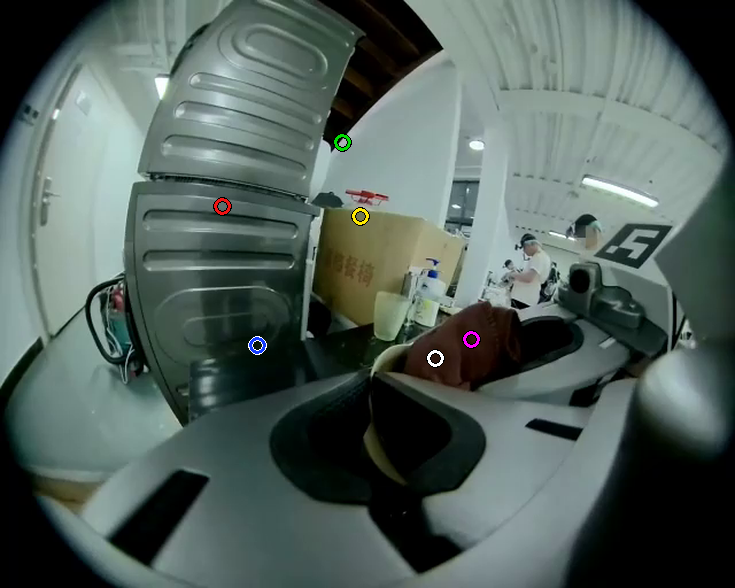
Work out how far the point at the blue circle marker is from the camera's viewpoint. roughly 511 millimetres
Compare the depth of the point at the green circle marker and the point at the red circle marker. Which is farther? the point at the green circle marker
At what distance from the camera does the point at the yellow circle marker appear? roughly 651 millimetres
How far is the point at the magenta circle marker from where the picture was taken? roughly 96 millimetres
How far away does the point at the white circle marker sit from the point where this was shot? roughly 102 millimetres
